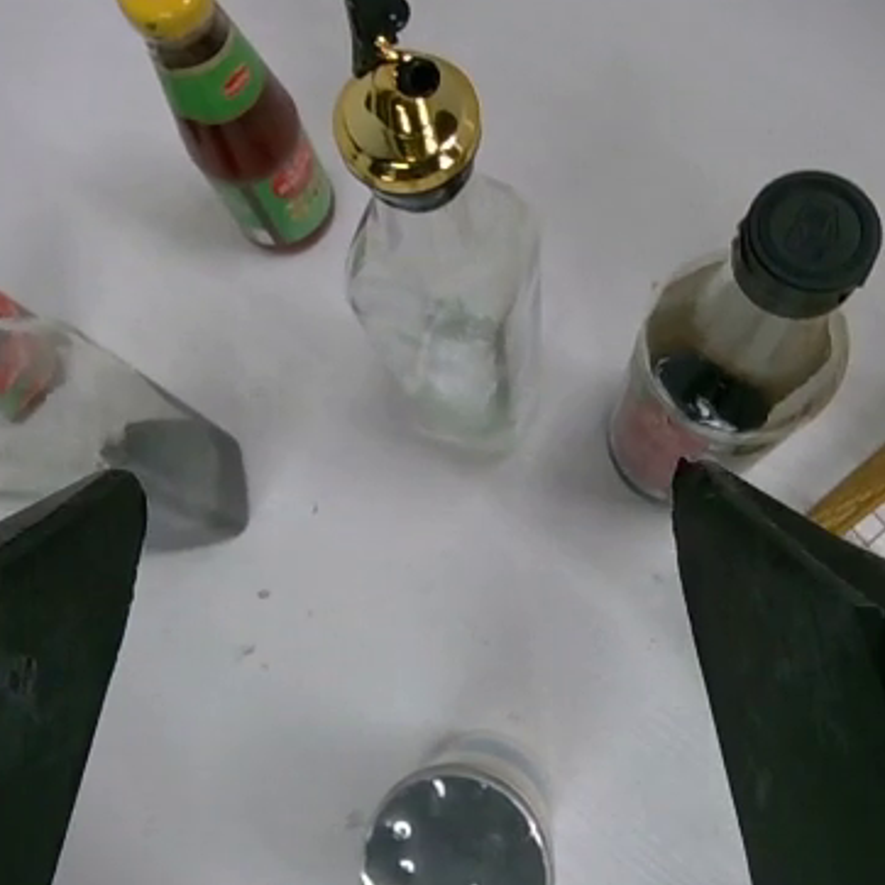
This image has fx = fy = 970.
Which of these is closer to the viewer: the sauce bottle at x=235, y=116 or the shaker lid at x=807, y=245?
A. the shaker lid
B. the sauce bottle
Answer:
A. the shaker lid
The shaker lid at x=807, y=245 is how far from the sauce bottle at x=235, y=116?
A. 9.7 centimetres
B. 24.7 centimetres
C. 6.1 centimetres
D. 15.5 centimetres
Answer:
B. 24.7 centimetres
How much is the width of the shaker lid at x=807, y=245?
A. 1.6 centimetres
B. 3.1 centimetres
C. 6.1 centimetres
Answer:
B. 3.1 centimetres
